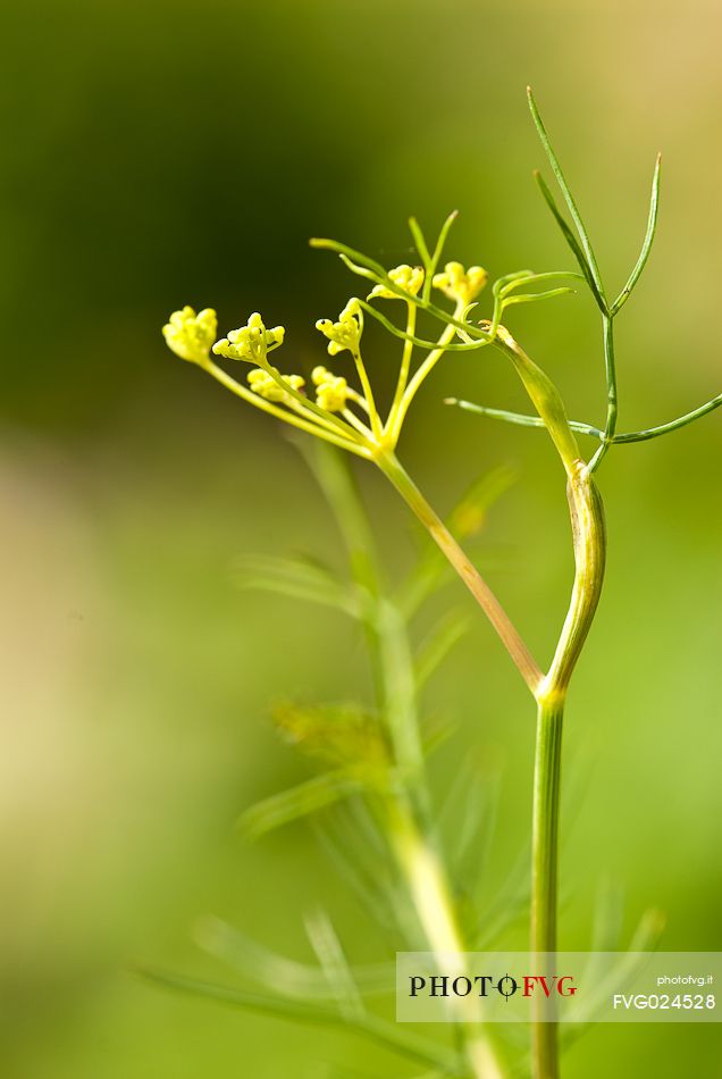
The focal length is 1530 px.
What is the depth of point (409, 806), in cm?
16.1
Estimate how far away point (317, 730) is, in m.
0.154
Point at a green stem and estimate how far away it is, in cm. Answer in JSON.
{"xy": [464, 569], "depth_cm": 11.1}
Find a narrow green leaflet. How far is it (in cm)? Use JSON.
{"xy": [568, 198], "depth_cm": 10.9}
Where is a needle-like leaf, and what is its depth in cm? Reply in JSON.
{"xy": [313, 1018], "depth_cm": 15.1}
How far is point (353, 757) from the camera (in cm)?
15.7
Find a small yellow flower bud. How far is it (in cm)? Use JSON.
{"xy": [250, 341], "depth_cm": 11.4}
